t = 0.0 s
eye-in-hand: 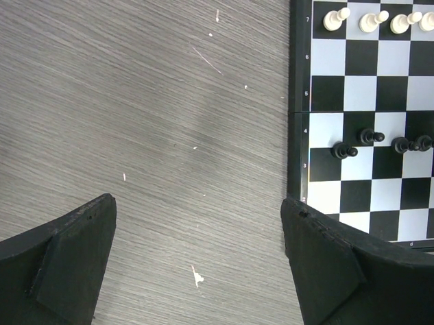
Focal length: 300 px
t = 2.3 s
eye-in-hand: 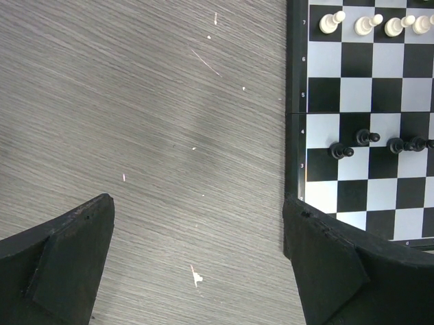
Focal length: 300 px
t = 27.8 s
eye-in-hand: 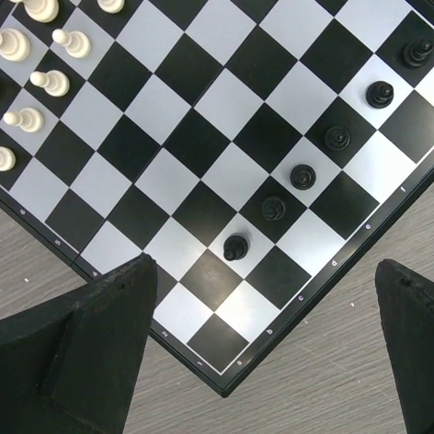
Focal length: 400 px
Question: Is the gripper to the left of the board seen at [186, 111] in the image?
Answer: no

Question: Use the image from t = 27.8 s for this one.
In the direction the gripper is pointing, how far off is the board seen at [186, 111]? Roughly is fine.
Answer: 5 in

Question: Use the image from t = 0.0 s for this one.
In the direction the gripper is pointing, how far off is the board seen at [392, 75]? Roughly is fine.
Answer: 6 in

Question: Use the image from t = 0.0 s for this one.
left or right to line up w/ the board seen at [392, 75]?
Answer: right

